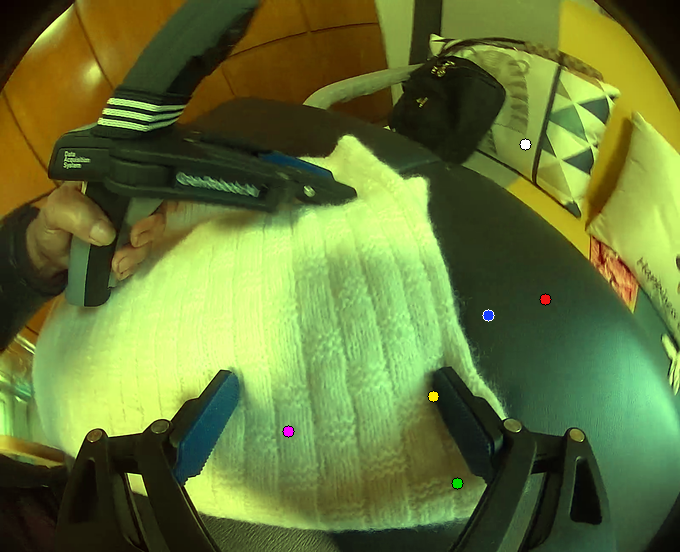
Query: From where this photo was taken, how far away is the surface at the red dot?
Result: 12.0 cm
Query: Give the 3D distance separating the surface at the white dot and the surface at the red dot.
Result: 47.6 cm
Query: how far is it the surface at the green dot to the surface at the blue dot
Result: 8.8 cm
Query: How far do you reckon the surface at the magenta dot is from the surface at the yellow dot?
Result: 7.1 cm
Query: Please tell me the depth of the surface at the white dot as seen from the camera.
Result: 37.0 cm
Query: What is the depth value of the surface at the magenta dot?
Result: 11.1 cm
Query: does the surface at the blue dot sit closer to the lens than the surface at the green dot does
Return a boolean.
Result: false
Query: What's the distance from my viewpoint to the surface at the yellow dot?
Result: 10.7 cm
